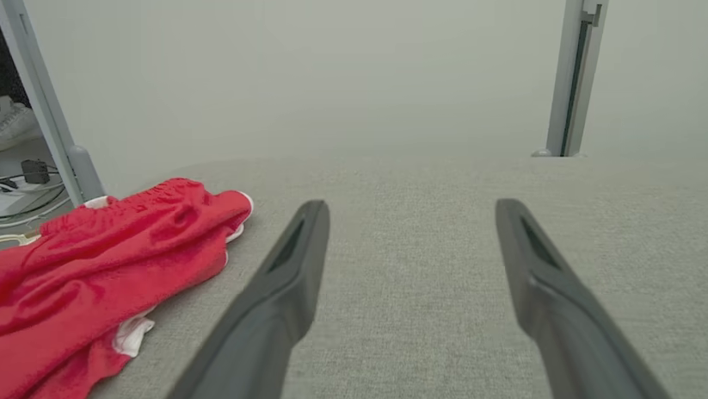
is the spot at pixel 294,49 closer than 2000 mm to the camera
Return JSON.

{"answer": true}

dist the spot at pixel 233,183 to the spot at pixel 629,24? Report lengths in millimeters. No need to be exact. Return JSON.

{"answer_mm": 660}

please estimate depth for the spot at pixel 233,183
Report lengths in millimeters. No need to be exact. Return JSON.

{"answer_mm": 471}

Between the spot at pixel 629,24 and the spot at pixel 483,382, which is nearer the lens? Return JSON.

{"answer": "spot at pixel 483,382"}

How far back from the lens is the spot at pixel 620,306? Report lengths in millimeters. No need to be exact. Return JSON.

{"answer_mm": 239}

